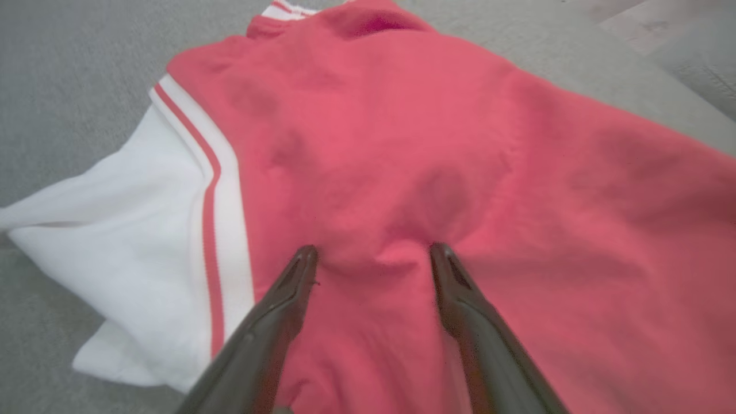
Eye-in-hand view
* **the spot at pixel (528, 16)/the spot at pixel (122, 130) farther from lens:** The spot at pixel (528, 16).
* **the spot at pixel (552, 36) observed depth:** 199 mm.
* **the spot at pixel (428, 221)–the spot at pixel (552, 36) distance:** 204 mm.
